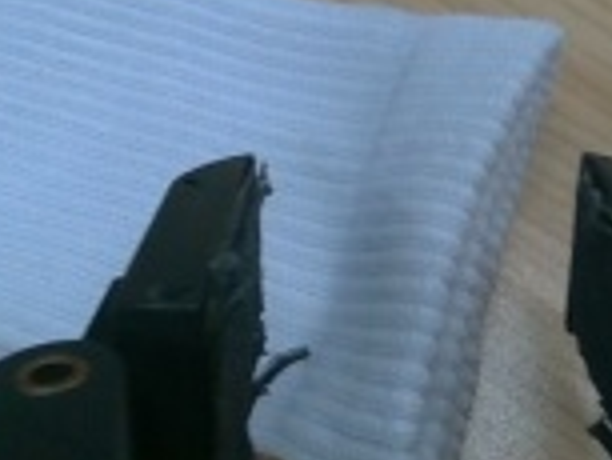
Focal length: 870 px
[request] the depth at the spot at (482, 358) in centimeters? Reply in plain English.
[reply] From the viewpoint of this photo, the spot at (482, 358) is 12.6 cm away.
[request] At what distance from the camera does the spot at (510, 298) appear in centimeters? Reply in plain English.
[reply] Relative to the camera, the spot at (510, 298) sits at a depth of 13.0 cm.
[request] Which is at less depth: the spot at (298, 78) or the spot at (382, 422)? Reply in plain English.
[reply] In this photo, of the spot at (298, 78) and the spot at (382, 422), the one closer to the camera is the spot at (382, 422).
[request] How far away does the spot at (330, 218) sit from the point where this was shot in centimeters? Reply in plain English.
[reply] Along the camera's viewing axis, the spot at (330, 218) is 11.4 cm out.
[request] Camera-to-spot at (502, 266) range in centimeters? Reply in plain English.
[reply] The spot at (502, 266) lies at roughly 13.2 cm from the camera.
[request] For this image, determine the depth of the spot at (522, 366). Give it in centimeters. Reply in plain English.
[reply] Along the camera's viewing axis, the spot at (522, 366) is 12.6 cm out.
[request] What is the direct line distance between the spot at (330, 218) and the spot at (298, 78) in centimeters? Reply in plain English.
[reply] Going straight from the spot at (330, 218) to the spot at (298, 78) covers 2.7 cm.
